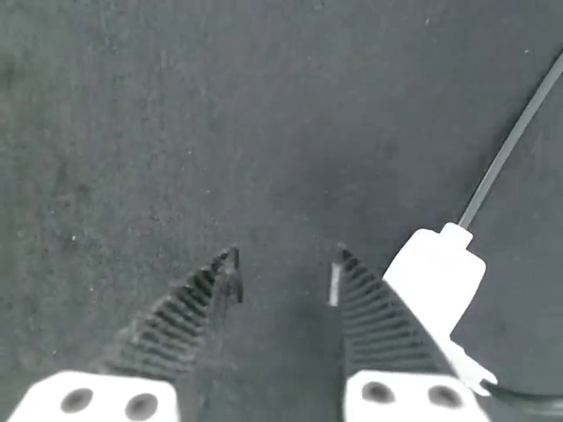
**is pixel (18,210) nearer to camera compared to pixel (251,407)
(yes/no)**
yes

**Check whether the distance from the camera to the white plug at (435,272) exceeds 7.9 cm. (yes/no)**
yes

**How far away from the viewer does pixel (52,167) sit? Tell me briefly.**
It's roughly 14.6 cm from the lens.

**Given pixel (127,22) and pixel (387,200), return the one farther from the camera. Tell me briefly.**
I think pixel (387,200).

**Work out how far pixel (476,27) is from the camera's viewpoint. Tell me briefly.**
About 16.1 cm from the camera.

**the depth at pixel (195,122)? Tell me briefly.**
Estimated at 15.2 cm.

